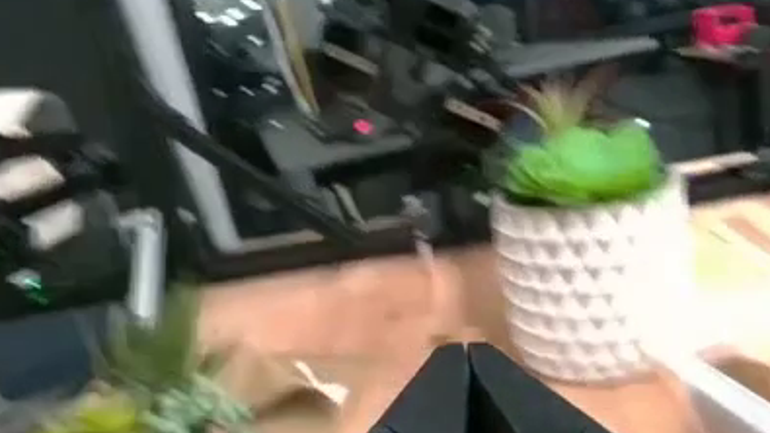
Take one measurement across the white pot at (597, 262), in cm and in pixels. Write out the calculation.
Physical span ≈ 13.0 cm
Edges: (505, 296), (694, 270)
Apparent span = √((694 - 505)² + (296 - 270)²) = 191 px
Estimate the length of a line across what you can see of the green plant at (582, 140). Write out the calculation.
Physical span ≈ 8.9 cm
Edges: (515, 150), (648, 132)
Apparent span = √((648 - 515)² + (150 - 132)²) = 134 px
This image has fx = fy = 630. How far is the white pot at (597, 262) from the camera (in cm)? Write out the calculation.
Depth = focal length · physical span / apparent span = 630 · 13.0 / 191 = 42.9 cm
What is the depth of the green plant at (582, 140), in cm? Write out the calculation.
Depth = focal length · physical span / apparent span = 630 · 8.9 / 134 = 41.8 cm
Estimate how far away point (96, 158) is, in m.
0.968
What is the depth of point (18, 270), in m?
0.814
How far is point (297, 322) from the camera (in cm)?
62.9
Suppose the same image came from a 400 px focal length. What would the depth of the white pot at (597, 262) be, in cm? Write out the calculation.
Depth = focal length · physical span / apparent span = 400 · 13.0 / 191 = 27.2 cm
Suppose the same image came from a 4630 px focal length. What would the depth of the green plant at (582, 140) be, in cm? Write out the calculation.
Depth = focal length · physical span / apparent span = 4630 · 8.9 / 134 = 307.5 cm
